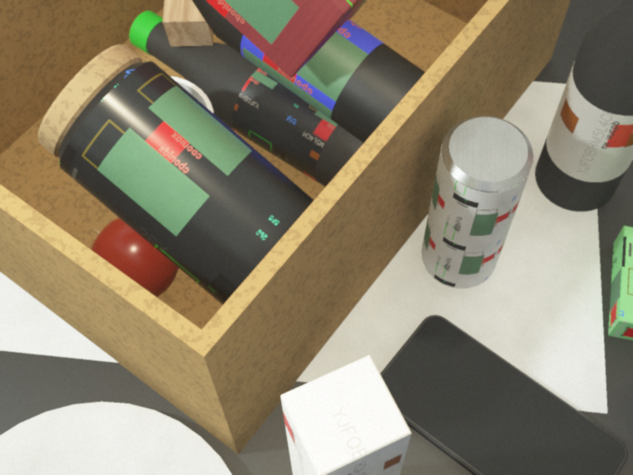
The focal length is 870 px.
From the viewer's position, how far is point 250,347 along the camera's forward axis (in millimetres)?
450

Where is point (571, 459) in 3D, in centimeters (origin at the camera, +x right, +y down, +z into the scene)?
(15.8, 13.7, 53.5)

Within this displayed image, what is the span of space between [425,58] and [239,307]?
36.0 centimetres

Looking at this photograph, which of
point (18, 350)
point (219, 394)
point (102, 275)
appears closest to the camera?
point (102, 275)

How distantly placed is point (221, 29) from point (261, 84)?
0.195 ft

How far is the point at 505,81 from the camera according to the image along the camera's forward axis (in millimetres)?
608

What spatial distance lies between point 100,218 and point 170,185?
188 millimetres

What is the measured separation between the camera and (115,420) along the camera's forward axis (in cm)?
54.5

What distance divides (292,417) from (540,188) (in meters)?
0.349

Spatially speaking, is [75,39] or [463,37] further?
[75,39]

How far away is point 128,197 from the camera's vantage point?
1.537 ft

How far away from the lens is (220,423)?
1.661ft

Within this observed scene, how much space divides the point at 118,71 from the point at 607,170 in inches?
12.88

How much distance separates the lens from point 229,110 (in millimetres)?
625

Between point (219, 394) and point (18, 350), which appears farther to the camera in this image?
point (18, 350)

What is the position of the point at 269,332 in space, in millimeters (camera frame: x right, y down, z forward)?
(-25, 51, 465)

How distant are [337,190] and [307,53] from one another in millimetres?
104

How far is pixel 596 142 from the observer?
0.559 m

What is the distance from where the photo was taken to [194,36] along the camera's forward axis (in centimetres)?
63.3

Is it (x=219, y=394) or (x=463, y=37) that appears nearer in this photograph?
(x=219, y=394)

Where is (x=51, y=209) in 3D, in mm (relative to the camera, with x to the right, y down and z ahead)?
(-194, -21, 635)

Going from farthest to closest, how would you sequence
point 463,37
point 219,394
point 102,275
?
point 463,37 > point 219,394 > point 102,275

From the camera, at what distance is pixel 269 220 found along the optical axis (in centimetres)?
46.7
